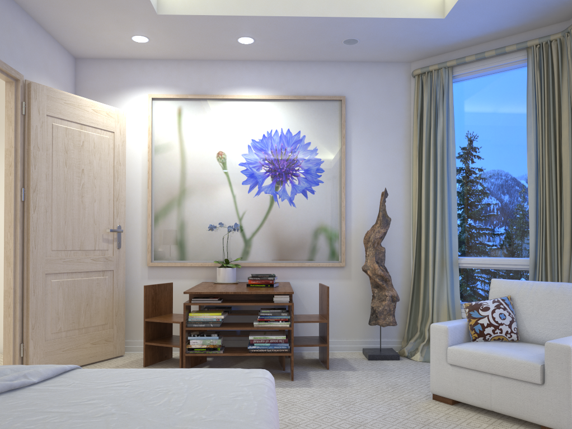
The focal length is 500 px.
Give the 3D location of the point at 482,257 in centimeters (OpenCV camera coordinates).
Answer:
(155, 34, 391)

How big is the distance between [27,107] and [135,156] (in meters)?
1.01

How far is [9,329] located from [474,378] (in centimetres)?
291

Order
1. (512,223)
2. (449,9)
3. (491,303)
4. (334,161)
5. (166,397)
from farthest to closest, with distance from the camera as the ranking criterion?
1. (334,161)
2. (512,223)
3. (449,9)
4. (491,303)
5. (166,397)

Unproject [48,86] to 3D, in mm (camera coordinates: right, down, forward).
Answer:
(-1781, -959, 3773)

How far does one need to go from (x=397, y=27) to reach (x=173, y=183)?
216cm

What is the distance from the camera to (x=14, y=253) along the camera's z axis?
327cm

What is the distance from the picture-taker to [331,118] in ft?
14.1

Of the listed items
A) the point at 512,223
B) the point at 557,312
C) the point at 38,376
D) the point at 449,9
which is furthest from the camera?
the point at 512,223

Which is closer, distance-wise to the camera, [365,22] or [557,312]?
[557,312]

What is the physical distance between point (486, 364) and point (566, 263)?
1.24 m

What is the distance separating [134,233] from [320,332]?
5.84 ft

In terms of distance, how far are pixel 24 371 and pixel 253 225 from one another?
286 cm

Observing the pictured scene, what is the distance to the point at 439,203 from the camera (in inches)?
159

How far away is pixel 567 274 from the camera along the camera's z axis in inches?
132

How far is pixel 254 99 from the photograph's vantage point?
4304mm

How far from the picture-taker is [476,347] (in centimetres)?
269

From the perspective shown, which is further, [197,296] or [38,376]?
[197,296]

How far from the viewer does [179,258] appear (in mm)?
4204

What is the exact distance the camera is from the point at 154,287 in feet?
12.4

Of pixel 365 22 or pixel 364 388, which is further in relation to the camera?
pixel 365 22

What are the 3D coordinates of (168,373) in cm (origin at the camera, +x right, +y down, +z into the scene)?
(-37, 50, 153)

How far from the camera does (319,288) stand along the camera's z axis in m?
3.92
